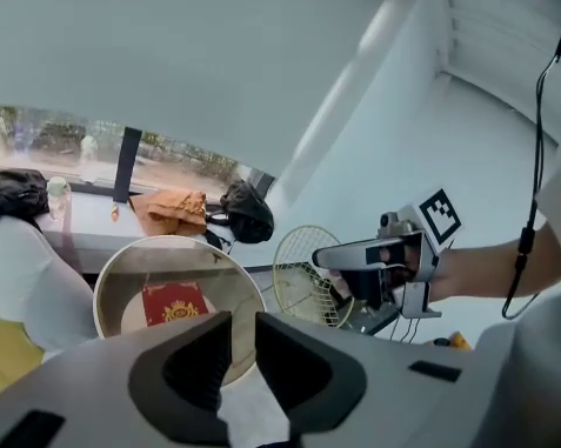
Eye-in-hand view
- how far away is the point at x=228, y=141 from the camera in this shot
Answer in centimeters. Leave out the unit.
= 81.8
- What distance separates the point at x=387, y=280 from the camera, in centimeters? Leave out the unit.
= 23.0
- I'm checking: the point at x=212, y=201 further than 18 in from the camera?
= Yes.
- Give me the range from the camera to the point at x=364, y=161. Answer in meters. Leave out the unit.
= 1.357
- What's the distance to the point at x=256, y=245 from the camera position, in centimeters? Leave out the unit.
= 117.1
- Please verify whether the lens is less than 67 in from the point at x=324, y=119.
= Yes.
